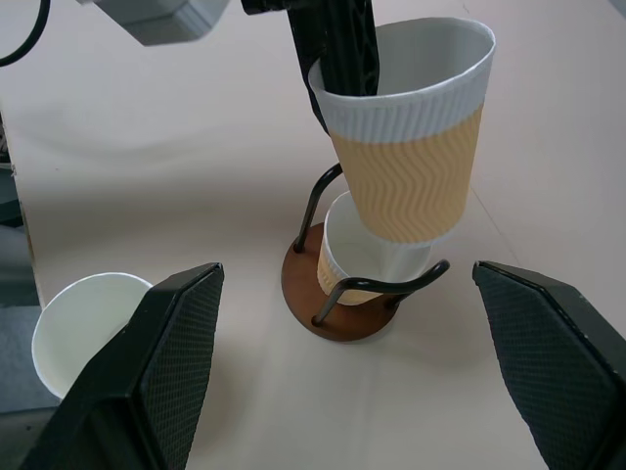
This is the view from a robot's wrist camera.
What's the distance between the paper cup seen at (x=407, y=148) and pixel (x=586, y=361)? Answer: 103 mm.
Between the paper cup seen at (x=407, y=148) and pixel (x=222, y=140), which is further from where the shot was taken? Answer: Pixel (x=222, y=140).
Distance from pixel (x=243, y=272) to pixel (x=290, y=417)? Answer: 120 mm.
